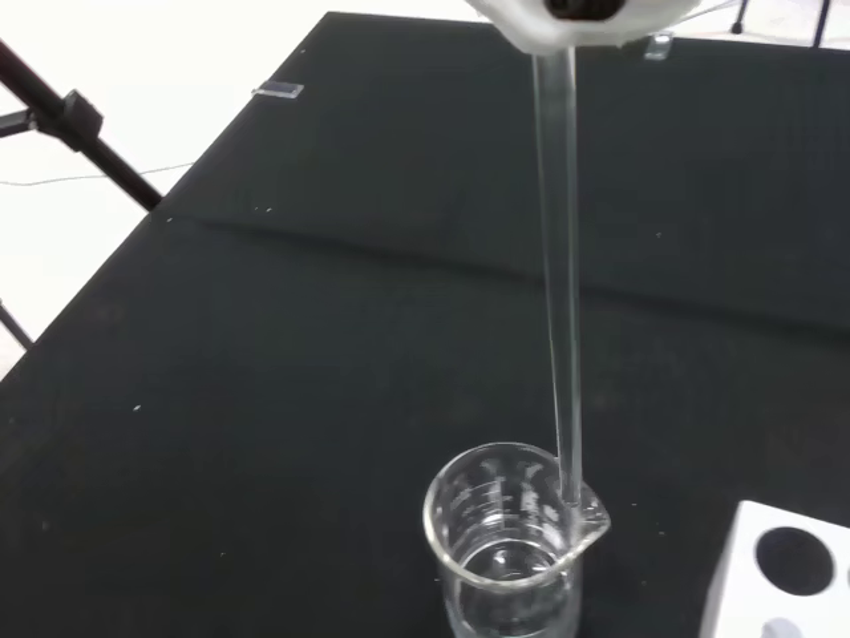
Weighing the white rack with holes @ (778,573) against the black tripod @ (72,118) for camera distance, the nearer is the white rack with holes.
